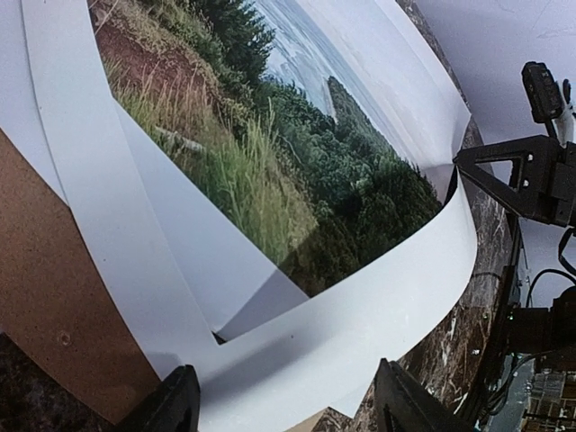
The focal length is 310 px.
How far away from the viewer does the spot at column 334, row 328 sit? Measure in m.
0.135 m.
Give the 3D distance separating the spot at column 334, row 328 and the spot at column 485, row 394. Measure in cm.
31.4 cm.
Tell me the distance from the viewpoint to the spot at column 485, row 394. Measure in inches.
10.9 in.
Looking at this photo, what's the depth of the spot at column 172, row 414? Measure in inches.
2.7 in.
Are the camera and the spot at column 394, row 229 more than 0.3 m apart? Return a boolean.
False
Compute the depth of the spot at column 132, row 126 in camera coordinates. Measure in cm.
9.5 cm.
